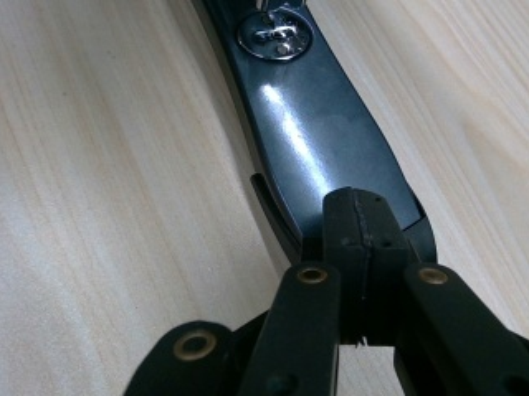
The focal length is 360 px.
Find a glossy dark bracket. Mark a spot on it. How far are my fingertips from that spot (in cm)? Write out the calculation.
Where the fingertips would meet: pixel (348, 218), depth ≈ 11.2 cm
Glossy dark bracket: pixel (316, 142), depth ≈ 12.2 cm
Ahead = object depth - fingertip depth = 12.2 - 11.2 = 1.0 cm
Right of the fingertips ≈ -1.0 cm
Down from the fingertips ≈ -2.5 cm
Distance = sqrt(ahead^2 + right^2 + down^2) = sqrt(1.0^2 + (-1.0)^2 + (-2.5)^2) = 2.9 cm
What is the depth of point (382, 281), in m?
0.077
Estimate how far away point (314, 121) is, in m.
0.124
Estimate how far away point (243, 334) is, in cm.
6.5
